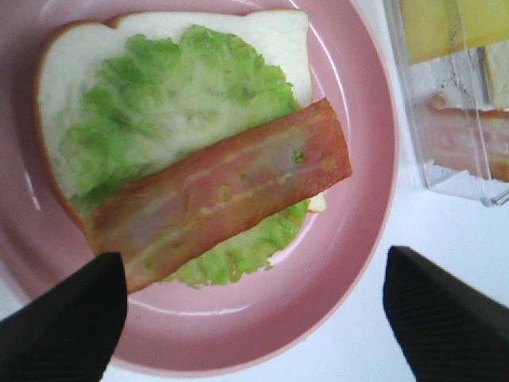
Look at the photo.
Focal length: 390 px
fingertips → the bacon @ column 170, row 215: 5 centimetres.
